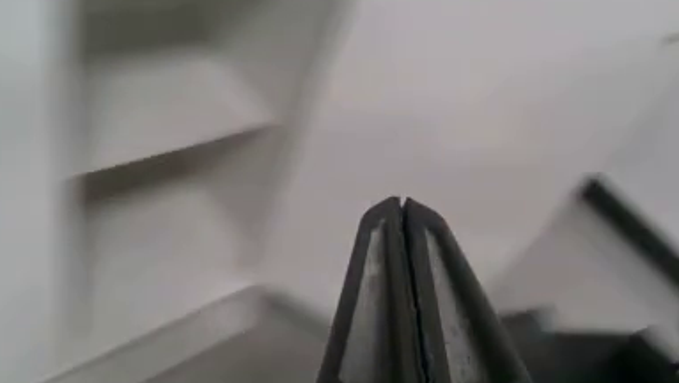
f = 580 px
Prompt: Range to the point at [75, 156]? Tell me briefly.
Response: 274 mm from the camera.

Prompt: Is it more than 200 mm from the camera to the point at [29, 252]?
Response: yes

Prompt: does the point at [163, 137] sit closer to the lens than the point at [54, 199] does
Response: no

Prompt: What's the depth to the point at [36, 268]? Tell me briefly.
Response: The point at [36, 268] sits about 290 mm away.

